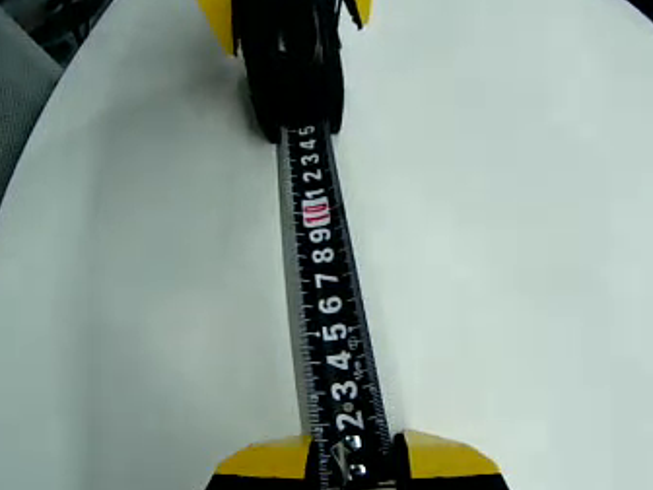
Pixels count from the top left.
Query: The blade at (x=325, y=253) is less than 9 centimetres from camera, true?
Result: No
